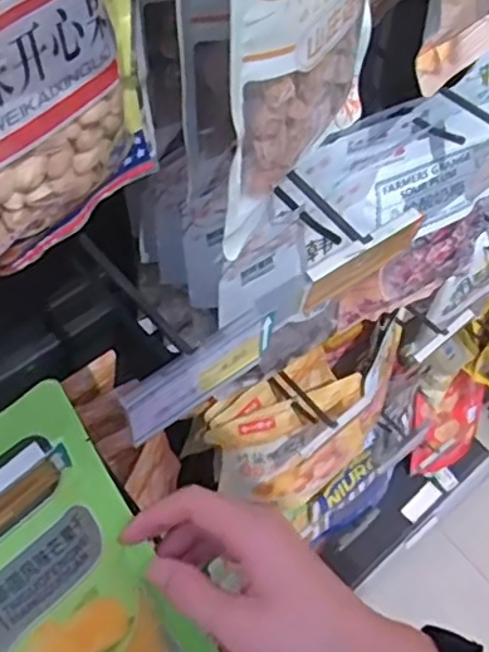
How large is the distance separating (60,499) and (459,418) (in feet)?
4.186

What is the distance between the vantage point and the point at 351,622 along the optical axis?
0.401 m

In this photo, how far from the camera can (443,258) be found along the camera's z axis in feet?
2.037

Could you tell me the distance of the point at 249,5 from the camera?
0.878 ft

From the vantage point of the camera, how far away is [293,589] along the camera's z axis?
401 millimetres

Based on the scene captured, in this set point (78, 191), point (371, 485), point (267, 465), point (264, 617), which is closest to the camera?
point (78, 191)

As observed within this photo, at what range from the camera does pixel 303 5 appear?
0.292m

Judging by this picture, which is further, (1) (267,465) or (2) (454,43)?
(1) (267,465)

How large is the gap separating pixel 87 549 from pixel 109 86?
238 mm

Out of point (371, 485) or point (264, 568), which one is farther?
point (371, 485)

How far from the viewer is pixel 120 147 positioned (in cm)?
35.9

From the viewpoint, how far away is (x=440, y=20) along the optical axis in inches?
15.45

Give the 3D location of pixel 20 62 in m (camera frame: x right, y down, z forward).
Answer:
(-0.082, -0.097, 0.263)

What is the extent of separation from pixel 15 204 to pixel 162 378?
10.6 cm

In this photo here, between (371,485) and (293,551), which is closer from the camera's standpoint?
(293,551)

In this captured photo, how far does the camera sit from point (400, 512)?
1.526 metres

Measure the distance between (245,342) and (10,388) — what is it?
1.242ft

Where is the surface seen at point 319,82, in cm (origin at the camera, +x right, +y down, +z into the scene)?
(3.9, -12.5, 36.0)

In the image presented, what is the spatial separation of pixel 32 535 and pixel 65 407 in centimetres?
6.5

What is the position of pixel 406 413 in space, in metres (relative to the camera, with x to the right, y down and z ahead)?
(0.255, 0.134, 1.149)

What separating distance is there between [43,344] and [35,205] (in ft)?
1.319

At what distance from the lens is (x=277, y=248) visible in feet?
1.573

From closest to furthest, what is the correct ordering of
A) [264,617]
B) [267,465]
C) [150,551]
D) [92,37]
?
[92,37]
[264,617]
[150,551]
[267,465]
